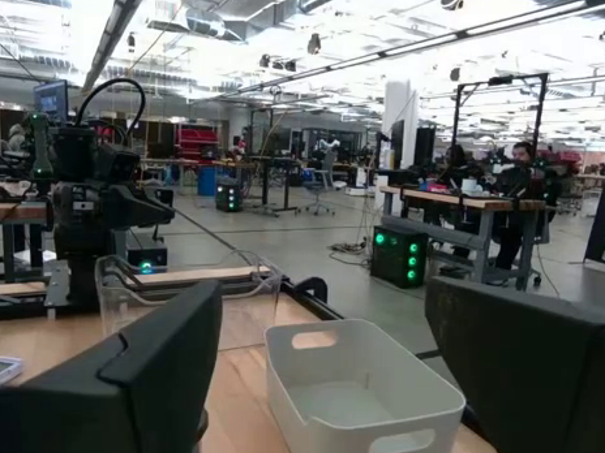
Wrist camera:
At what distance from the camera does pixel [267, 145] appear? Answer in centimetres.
It's about 551.4 centimetres away.
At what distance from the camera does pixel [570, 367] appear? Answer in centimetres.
It's about 6.2 centimetres away.
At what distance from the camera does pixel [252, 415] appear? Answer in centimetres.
It's about 45.2 centimetres away.
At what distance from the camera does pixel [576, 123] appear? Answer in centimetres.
It's about 504.2 centimetres away.
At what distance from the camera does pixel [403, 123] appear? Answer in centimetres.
It's about 421.1 centimetres away.
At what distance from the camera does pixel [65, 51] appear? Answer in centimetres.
It's about 482.7 centimetres away.
